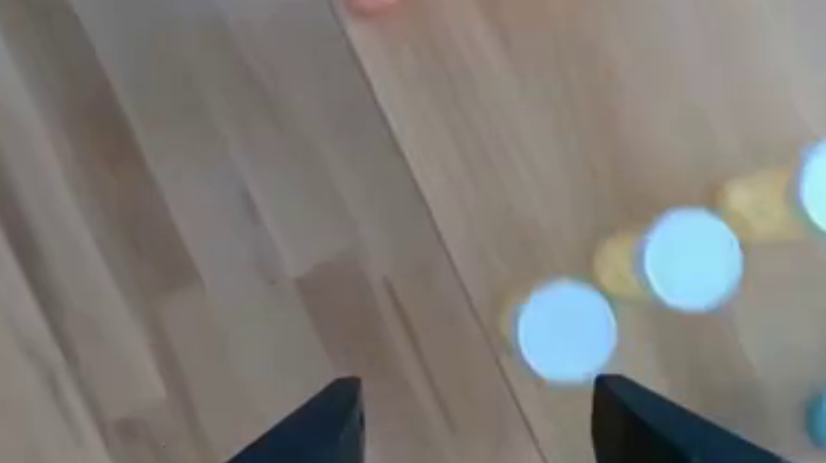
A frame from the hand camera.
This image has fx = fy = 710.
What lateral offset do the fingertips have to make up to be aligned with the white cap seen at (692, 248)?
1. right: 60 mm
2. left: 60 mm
1.
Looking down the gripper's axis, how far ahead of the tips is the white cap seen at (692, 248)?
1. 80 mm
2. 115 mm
1.
